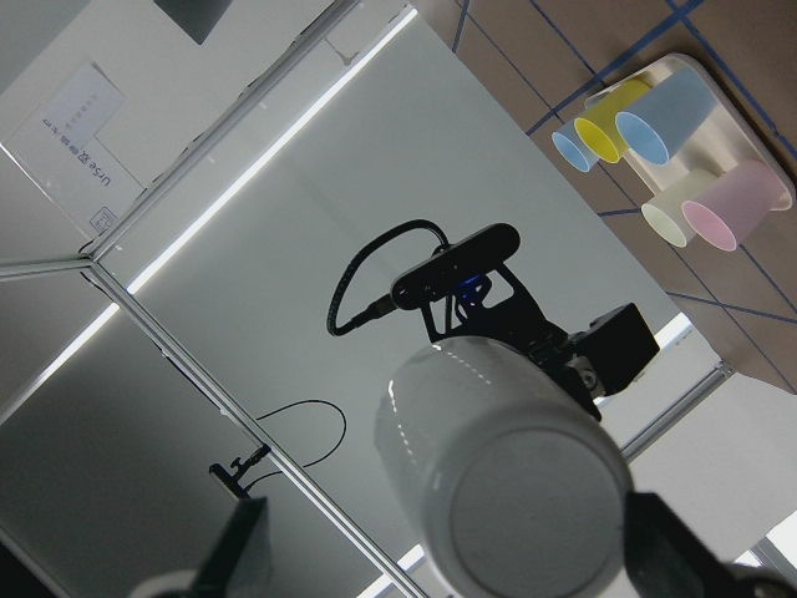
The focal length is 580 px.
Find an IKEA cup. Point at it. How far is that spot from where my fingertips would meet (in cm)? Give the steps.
Where the fingertips would meet: pixel (443, 507), depth ≈ 16.0 cm
IKEA cup: pixel (665, 117), depth ≈ 59.6 cm
Forward = object depth - fingertip depth = 59.6 - 16.0 = 43.6 cm
Right of the fingertips ≈ 26.1 cm
Down from the fingertips ≈ -24.4 cm
Total distance = sqrt(forward^2 + right^2 + down^2) = sqrt(43.6^2 + 26.1^2 + (-24.4)^2) = 56.4 cm
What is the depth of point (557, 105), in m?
1.002
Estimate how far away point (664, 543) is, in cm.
12.2
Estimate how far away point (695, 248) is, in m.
0.979
